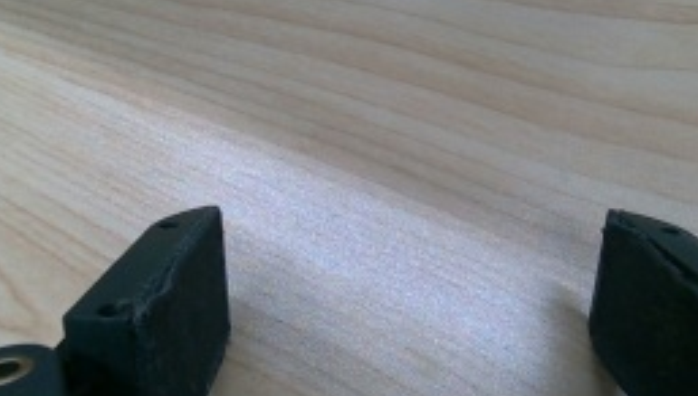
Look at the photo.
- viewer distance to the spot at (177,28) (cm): 14
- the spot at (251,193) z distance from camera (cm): 12
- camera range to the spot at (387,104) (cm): 13
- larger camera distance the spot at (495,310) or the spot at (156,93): spot at (156,93)
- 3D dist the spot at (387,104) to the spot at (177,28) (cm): 5
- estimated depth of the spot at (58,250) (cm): 11
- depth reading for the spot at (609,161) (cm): 12
